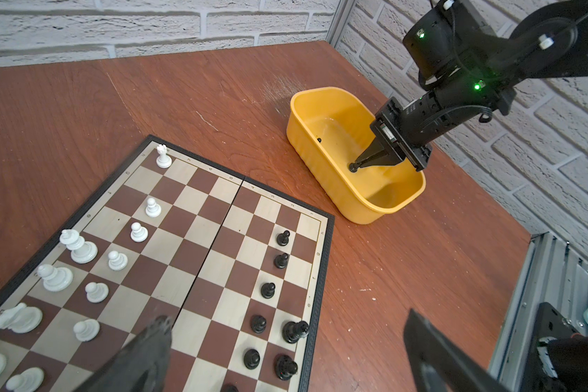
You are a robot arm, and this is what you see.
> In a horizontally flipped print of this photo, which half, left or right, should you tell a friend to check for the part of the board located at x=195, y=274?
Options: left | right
right
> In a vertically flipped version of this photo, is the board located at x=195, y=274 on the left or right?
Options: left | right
left
